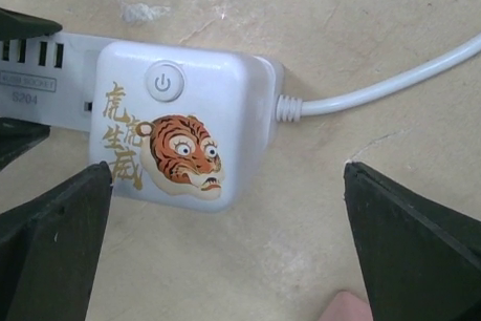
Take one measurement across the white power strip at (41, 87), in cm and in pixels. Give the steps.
Physical size ≈ 4.6 cm
Endpoints: (36, 122), (50, 35)
Apparent size = sqrt((50 - 36)^2 + (122 - 35)^2) = 88 px
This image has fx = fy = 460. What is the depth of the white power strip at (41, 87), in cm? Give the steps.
Depth = focal length * physical size / apparent size = 460 * 4.6 / 88 = 24.0 cm
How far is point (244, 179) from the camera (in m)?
0.170
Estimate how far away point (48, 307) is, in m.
0.094
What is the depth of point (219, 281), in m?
0.253
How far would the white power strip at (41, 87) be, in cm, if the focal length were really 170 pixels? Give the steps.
Depth = focal length * physical size / apparent size = 170 * 4.6 / 88 = 8.9 cm
